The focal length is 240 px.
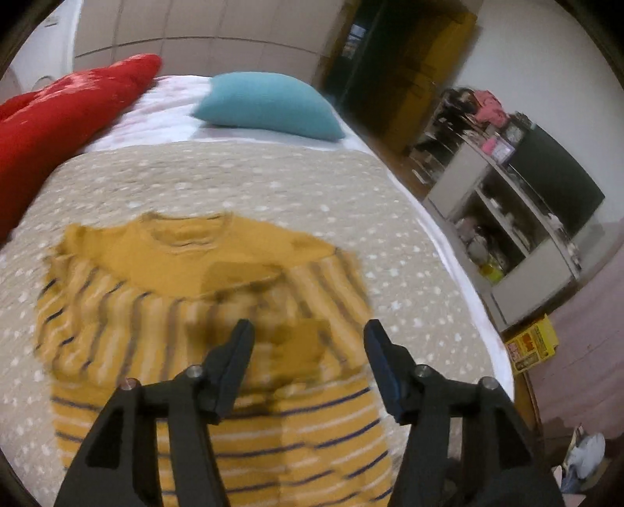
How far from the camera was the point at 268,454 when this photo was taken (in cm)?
16.7

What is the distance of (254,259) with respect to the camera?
0.29 metres

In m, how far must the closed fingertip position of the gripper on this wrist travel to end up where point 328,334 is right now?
0.14

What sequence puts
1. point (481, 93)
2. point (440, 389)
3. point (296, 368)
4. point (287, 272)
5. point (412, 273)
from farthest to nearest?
point (481, 93)
point (412, 273)
point (287, 272)
point (296, 368)
point (440, 389)

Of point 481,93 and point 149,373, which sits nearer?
point 149,373

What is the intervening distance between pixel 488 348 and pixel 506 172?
54.41 inches

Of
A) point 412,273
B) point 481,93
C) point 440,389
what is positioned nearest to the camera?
point 440,389

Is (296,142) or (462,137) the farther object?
(462,137)

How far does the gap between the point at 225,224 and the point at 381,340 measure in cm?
27.1

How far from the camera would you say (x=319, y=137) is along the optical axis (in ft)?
2.02

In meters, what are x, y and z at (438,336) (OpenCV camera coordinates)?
(0.214, 0.127, 0.344)

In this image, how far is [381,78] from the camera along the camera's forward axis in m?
2.18

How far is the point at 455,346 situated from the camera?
33.5cm

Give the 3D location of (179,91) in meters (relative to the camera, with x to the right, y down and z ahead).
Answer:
(-0.489, -0.633, 0.634)

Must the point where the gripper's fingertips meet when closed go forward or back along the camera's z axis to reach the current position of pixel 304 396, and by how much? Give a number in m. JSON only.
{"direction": "forward", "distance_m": 0.086}

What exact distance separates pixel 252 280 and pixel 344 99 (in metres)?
2.98

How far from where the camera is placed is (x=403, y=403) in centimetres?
6.4

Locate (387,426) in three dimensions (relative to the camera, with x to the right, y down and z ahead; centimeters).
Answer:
(9.8, 21.2, 24.0)

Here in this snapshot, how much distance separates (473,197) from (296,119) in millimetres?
1427

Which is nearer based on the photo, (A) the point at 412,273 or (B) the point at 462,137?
(A) the point at 412,273

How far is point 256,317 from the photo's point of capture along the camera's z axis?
0.805ft

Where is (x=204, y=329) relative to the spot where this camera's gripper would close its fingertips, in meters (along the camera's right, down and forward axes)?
(-0.108, 0.035, 0.091)

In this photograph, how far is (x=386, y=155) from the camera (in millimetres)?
2228

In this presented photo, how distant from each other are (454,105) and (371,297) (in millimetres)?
2070

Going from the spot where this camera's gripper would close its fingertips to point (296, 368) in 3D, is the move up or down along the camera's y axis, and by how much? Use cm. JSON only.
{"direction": "down", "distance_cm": 7.5}

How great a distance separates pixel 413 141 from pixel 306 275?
93.13 inches

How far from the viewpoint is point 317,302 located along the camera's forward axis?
28.5 cm
